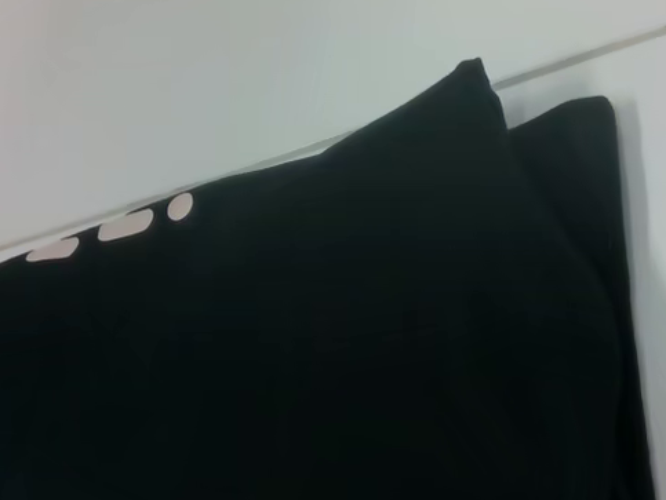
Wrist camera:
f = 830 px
The estimated depth of point 246,294 from the camera is 0.327 metres.
Straight-line distance, point 290,64 to point 371,396: 0.211 metres.
Point 235,123 has a depth from the camera of 0.427 metres.
From where the picture was taken, point 429,130 is about 0.326 metres away.
